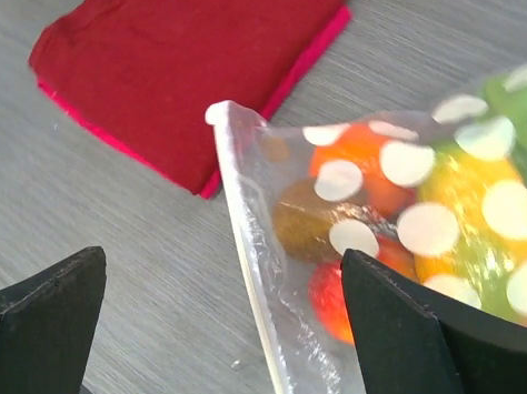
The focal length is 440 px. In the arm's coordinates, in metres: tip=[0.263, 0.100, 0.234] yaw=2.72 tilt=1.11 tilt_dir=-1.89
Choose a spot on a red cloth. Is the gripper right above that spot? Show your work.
Red cloth: pixel (191, 23)
Spot straight below the gripper: (275, 284)
Gap right in the picture ≈ -0.071 m
Gap up in the picture ≈ 0.226 m
Picture right, in the arm's axes = (cos(yaw), sin(yaw)) = (cos(2.72), sin(2.72)) = (-0.912, 0.409)
Picture up, in the arm's axes = (-sin(yaw), cos(yaw)) = (-0.409, -0.912)
Move = gap right × picture right + gap up × picture up = -0.071 × (-0.912, 0.409) + 0.226 × (-0.409, -0.912) = (-0.028, -0.235) m
New position = tip + move = (0.263, 0.100) + (-0.028, -0.235) = (0.235, -0.135) m
Length of the move = √((-0.028)² + (-0.235)²) = 0.237 m
Lined up (within 0.02 m)? 0.237 ≥ 0.02, so no
